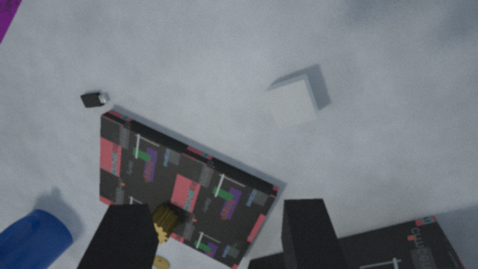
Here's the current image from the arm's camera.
For the next grasp on the key, shift left or shift right?
left

If the end effector travels 28 centimetres straight along where it's pointed, does it stop short of the book? (yes/no)
no

how much to nudge the hand left or right for the book
Answer in cm.
4.3 centimetres to the left

Is the plug located on the left relative to the gripper in this image? (yes/no)
yes

Approach-axis distance from fingertips to the gear, please. Answer in cm.
~10.8 centimetres

Is the gear further left than the gripper is? (yes/no)
yes

